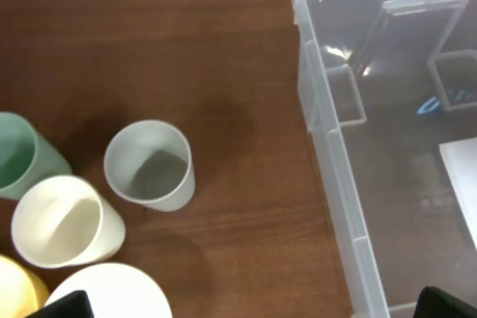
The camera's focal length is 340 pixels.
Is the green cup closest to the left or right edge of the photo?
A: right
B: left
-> B
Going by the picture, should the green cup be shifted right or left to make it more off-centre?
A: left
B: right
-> A
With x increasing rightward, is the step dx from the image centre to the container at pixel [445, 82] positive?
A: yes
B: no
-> A
